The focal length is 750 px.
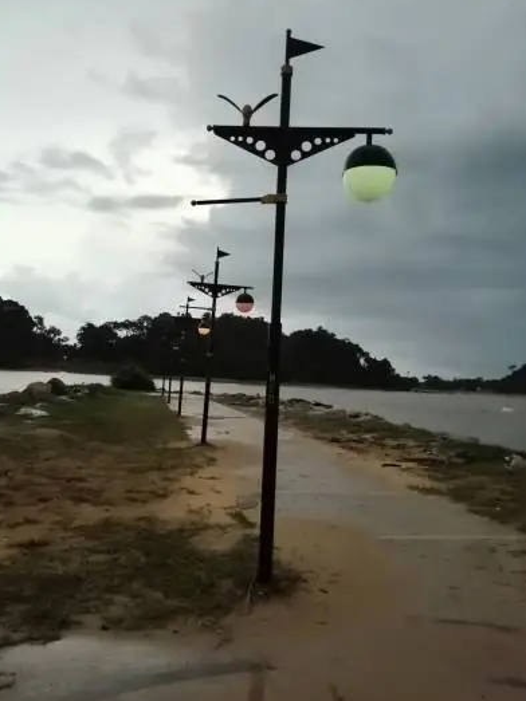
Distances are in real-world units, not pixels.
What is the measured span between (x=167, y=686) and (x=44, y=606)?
1.79 metres

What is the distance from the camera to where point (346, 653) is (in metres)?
5.11

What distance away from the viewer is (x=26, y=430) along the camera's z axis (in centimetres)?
2194

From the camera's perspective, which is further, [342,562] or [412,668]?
[342,562]

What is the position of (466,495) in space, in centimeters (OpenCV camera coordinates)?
(371, 265, 1364)

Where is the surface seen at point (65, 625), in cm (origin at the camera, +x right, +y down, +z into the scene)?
(-143, 199, 547)

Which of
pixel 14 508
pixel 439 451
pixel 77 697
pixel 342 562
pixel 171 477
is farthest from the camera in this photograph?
pixel 439 451

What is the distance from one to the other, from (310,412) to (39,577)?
154ft

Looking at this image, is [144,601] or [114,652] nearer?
[114,652]

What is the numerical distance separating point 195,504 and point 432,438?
73.0ft

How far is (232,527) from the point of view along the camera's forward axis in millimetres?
9231

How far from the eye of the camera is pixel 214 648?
202 inches

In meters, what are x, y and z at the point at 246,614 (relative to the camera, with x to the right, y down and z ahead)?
(-0.13, 2.06, 5.88)

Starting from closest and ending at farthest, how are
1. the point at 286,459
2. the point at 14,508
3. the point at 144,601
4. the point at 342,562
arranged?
the point at 144,601
the point at 342,562
the point at 14,508
the point at 286,459

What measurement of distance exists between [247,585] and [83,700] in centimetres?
252

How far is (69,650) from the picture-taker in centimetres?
497

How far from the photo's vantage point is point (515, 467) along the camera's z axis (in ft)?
66.5

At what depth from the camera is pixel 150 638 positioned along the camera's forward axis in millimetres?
5290

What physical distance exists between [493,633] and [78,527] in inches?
201

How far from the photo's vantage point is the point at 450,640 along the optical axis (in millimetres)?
5458

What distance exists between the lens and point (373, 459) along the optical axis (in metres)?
20.4

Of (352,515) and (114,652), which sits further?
(352,515)

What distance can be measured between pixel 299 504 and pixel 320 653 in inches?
249
